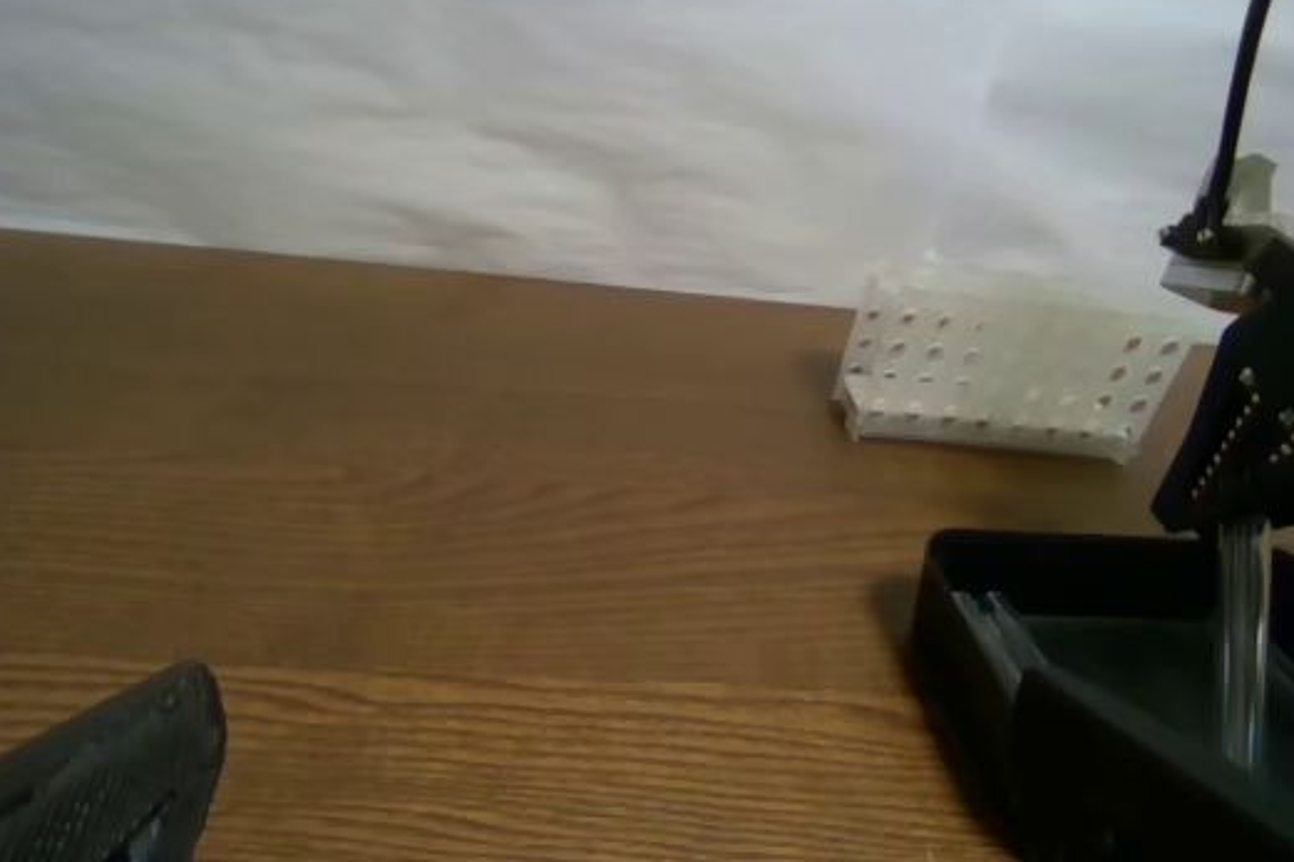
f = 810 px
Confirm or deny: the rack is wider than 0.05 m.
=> Yes.
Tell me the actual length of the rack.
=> 0.190 m.
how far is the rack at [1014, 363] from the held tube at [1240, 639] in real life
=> 0.207 m.
